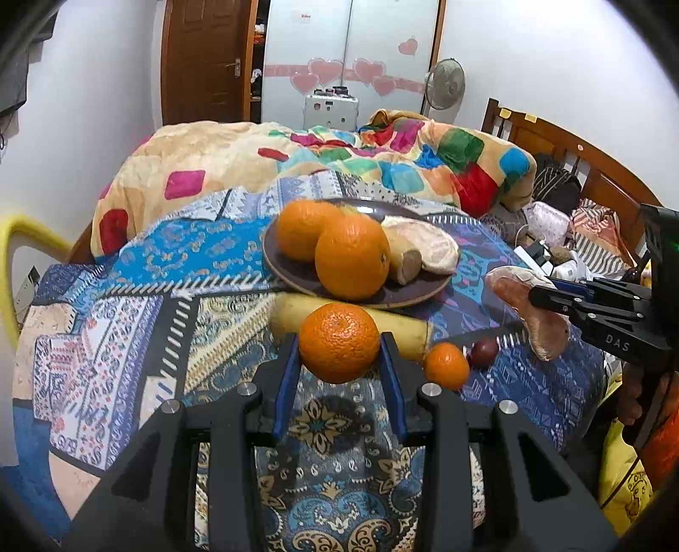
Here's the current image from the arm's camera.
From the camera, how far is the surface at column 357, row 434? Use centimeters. Roughly 13.3 centimeters.
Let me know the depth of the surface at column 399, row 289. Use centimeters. I'd say 22.4 centimeters.
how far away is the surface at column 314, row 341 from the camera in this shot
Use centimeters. Approximately 10.3 centimeters.
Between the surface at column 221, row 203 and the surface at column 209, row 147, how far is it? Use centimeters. 29.5 centimeters or so.
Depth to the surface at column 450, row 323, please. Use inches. I'd estimate 8.1 inches.
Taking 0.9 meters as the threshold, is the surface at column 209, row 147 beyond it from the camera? Nope.
